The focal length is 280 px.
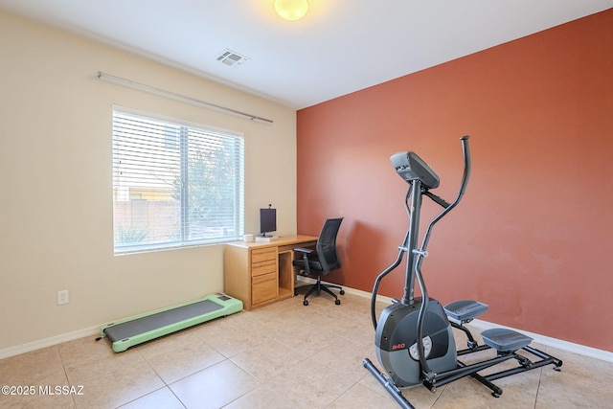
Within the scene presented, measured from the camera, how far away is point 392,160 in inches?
74.9

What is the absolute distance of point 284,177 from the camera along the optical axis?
170 inches

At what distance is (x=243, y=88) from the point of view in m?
3.62

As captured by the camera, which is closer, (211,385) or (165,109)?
(211,385)

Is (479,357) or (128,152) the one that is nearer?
(479,357)

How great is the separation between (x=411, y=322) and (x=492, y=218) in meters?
1.57

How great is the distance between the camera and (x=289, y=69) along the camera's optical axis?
10.2 feet

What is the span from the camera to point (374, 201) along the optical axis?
11.6 feet

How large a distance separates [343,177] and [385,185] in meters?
0.67

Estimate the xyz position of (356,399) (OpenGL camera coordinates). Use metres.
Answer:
(0.31, -1.22, -1.72)

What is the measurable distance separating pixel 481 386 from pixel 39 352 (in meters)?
3.35

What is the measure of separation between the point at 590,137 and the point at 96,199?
432cm

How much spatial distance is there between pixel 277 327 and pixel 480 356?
1768 millimetres

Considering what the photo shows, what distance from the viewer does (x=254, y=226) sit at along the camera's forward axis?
12.9 feet

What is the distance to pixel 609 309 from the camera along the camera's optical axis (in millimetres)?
2168

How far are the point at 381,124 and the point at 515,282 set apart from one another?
7.19ft

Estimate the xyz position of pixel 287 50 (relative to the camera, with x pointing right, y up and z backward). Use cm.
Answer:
(-18, 152, -272)

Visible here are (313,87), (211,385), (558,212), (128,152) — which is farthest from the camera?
(313,87)

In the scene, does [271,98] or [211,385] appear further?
[271,98]

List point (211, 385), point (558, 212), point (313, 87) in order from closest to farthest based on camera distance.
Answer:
1. point (211, 385)
2. point (558, 212)
3. point (313, 87)

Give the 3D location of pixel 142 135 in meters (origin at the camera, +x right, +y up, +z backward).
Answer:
(-1.73, 0.73, -2.90)

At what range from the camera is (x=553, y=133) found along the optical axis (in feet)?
7.84

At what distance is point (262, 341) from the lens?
8.07 ft
